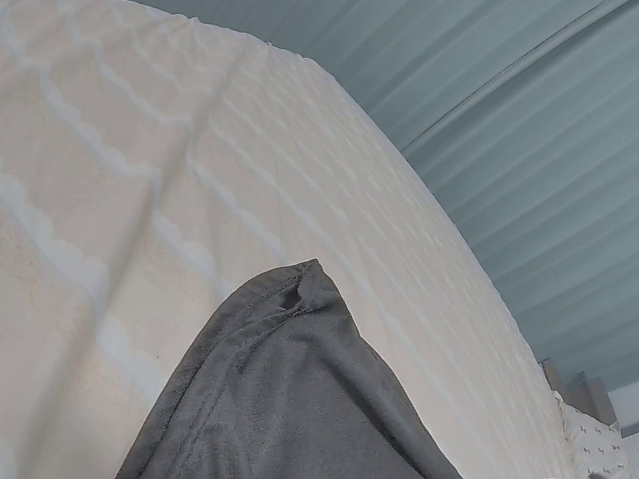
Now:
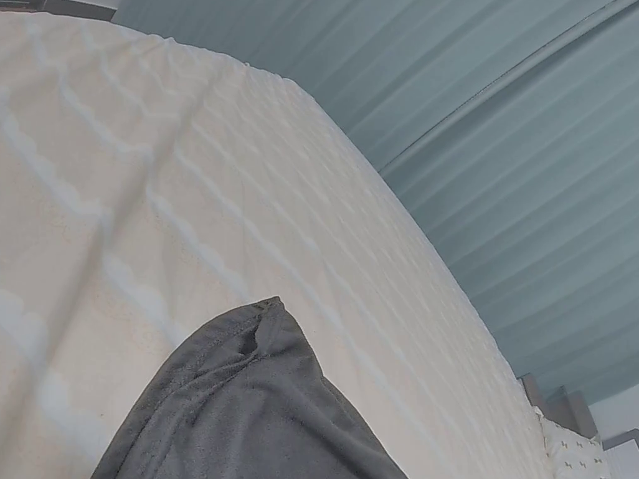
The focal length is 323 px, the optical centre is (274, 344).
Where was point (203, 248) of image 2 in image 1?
[243, 212]
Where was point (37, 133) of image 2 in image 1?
[80, 102]
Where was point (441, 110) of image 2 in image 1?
[461, 90]
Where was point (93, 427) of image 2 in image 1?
[150, 368]
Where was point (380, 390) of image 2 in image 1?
[409, 356]
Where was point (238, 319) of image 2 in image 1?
[279, 279]
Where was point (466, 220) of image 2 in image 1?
[487, 201]
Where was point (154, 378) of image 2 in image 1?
[206, 325]
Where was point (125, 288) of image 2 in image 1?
[175, 243]
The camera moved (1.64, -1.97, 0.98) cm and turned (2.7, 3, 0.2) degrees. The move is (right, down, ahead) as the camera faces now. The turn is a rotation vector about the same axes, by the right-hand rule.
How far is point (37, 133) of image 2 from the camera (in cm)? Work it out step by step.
Match in image 1: (80, 102)
Lens distortion: too large to triangulate
Depth by eye ≈ 17.8 cm
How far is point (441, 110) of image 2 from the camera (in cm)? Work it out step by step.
Match in image 1: (461, 90)
Lens distortion: too large to triangulate
Depth by eye ≈ 100.1 cm
